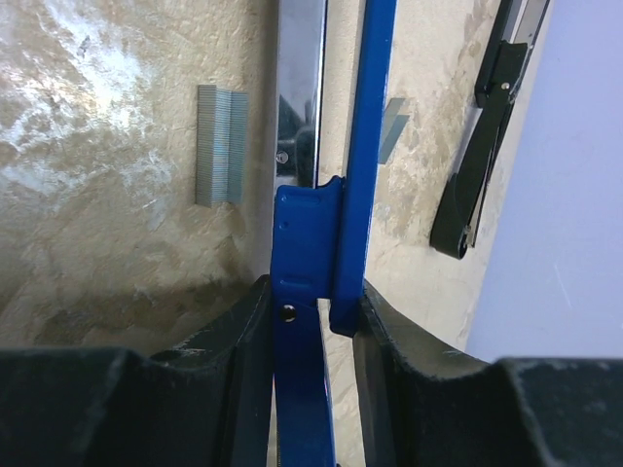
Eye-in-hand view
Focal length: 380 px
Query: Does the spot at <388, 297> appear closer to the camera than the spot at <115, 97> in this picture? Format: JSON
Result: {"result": false}
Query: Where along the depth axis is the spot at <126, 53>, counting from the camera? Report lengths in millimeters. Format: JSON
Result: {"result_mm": 93}
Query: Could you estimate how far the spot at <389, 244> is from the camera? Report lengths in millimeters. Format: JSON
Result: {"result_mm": 248}
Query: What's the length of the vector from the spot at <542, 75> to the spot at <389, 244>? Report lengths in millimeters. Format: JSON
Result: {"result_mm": 464}
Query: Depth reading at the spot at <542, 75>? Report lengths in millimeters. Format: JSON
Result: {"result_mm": 539}
